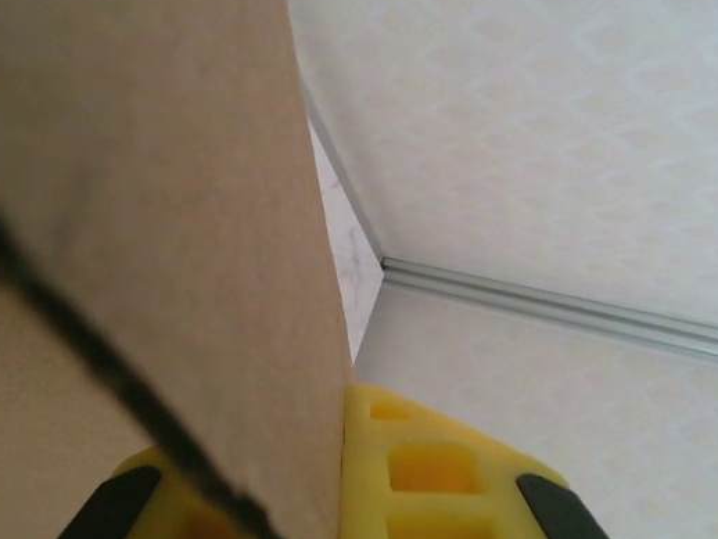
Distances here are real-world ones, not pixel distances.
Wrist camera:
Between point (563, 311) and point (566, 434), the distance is 15.8 centimeters.
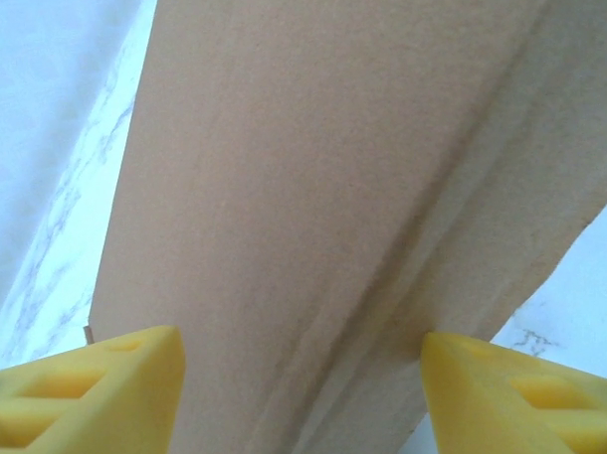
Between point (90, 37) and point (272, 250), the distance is 49.7 centimeters.
